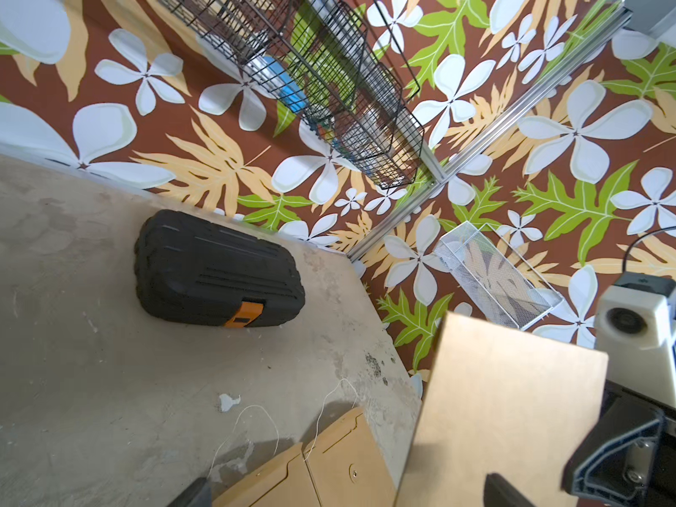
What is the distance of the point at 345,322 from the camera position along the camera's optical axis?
2.239 ft

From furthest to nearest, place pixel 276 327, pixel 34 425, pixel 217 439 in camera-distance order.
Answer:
1. pixel 276 327
2. pixel 217 439
3. pixel 34 425

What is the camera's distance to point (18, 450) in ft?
0.766

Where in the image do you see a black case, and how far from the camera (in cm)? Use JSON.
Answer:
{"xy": [219, 272], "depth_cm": 39.3}

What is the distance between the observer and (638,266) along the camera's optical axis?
56.3cm

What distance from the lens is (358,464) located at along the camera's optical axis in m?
0.458

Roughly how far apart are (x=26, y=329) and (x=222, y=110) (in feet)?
1.137

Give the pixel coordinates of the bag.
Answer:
(500, 418)

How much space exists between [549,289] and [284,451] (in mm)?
658

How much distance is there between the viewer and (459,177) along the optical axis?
0.832 meters

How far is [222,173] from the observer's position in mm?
547

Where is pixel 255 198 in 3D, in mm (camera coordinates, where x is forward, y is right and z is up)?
(626, -175, 112)

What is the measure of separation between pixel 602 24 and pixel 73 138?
3.643ft

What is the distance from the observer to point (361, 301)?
0.814 m

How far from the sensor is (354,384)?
0.570 meters

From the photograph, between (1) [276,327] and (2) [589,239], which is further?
(2) [589,239]

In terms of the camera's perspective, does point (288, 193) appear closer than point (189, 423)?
No

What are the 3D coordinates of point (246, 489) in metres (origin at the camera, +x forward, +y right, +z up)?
(0.316, -0.097, -0.238)

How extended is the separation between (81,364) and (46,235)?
0.146 meters
